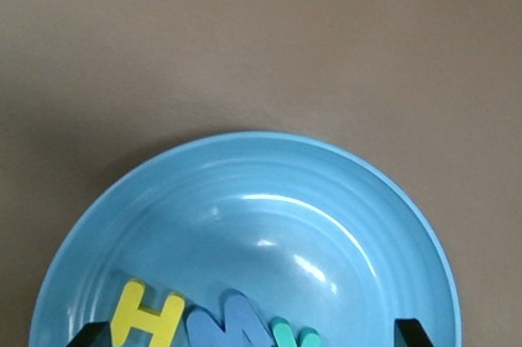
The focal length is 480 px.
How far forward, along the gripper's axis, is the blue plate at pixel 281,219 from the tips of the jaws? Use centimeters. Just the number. 7.9
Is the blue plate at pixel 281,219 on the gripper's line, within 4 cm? Yep
